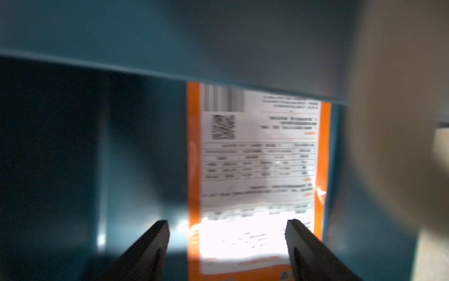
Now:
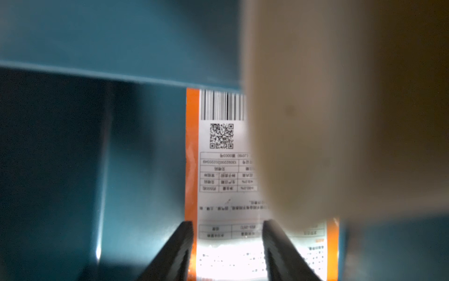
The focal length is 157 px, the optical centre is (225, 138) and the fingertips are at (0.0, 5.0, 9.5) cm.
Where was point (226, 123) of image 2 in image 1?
[227, 114]
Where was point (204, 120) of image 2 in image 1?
[206, 111]
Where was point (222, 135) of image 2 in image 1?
[224, 126]
